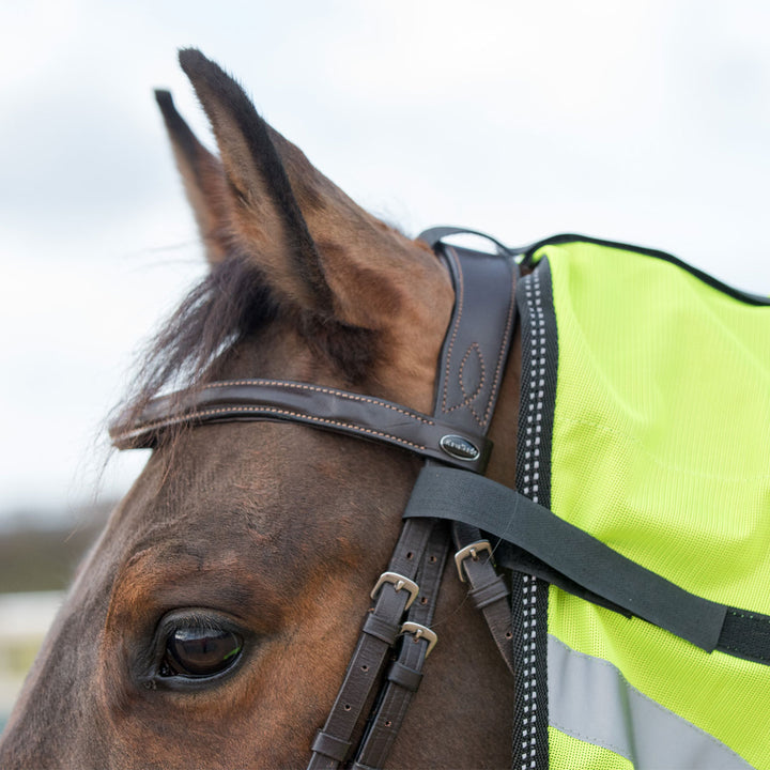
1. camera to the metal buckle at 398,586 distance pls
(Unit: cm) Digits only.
58.1
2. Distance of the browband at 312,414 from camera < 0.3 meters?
No
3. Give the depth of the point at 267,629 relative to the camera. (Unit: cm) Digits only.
57.5
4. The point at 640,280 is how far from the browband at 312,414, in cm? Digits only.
21.8
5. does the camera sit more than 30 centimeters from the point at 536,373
Yes
